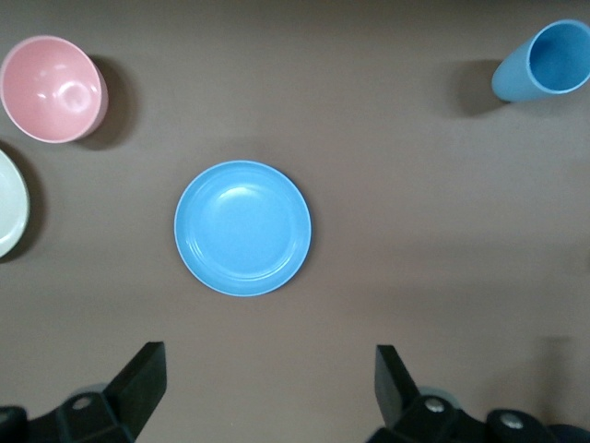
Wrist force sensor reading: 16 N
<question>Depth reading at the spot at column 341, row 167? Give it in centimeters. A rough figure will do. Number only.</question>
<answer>52</answer>
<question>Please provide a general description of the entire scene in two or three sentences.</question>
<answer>The photograph shows several pieces of tableware resting on a plain, greyish-brown surface. A blue plate lies near the centre, with a pink bowl at the upper left, part of a round white dish at the left edge, and a blue cup lying on its side at the upper right. Two black gripper fingers are visible at the bottom of the view.</answer>
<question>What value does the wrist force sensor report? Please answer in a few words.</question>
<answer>16 N</answer>
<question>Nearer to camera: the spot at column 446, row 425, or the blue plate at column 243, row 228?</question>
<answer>spot at column 446, row 425</answer>
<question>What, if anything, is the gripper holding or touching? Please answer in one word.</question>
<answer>Nothing</answer>
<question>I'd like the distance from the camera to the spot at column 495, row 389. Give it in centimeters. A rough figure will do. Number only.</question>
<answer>56</answer>
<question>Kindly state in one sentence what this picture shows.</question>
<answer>The picture shows a blue plate, a pink bowl, a blue cup and part of a white dish on a plain surface, with a black gripper at the bottom edge.</answer>
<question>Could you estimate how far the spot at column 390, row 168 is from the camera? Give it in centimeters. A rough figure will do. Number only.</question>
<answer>52</answer>
